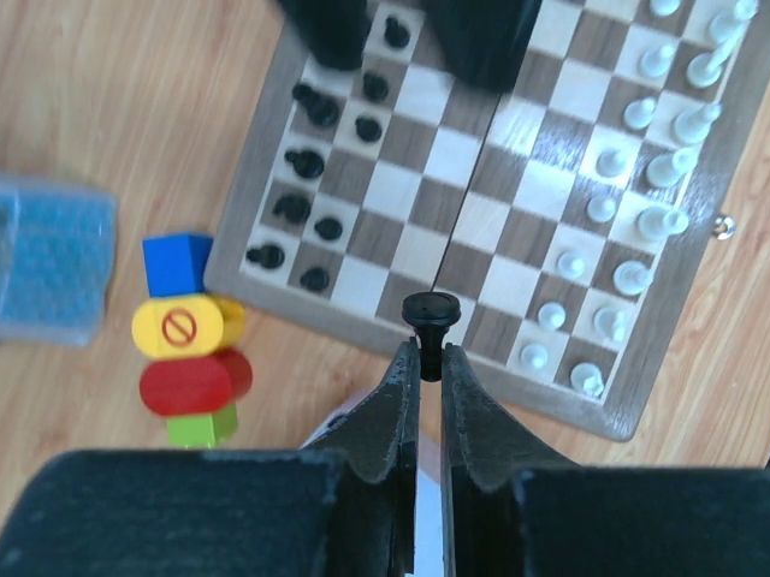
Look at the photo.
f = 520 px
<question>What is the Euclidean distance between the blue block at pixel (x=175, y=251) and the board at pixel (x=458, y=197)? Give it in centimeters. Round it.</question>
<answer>18 centimeters</answer>
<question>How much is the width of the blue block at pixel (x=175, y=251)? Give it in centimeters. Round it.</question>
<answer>4 centimeters</answer>
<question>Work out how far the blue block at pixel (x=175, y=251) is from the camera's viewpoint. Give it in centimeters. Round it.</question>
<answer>33 centimeters</answer>
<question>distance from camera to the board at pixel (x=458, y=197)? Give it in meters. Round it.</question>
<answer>0.32 meters</answer>
